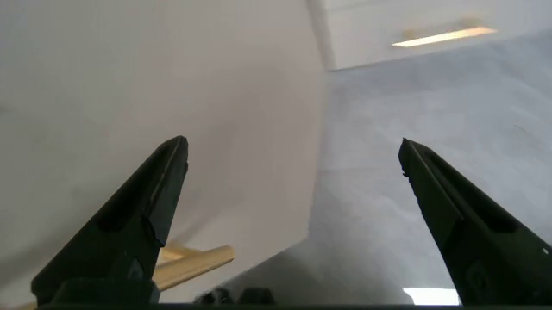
Is it more than 98 cm from the camera to point (381, 270)?
Answer:
no
What's the camera's distance to point (362, 178) (centimeters)? Answer in a sentence.
Answer:
Seen from the camera, point (362, 178) lies at a depth of 71.1 cm.
need distance point (381, 270) to point (362, 178)
[centimeters] Answer in a sentence.
Answer:
Measured point to point, point (381, 270) and point (362, 178) are 22.1 cm apart.
Please tell me the depth of point (427, 280) as seen from the camera. [centimeters] Answer in a sentence.
Answer:
From the lens, point (427, 280) is about 61.9 cm away.
In this picture, how far from the camera is point (453, 139) (centimeters)? Answer in a sentence.
Answer:
The z-distance from the camera to point (453, 139) is 65.9 cm.
How far from the camera would you say point (317, 287) is (centimeters)? Answer in a sentence.
Answer:
Point (317, 287) sits 69.2 cm from the camera.
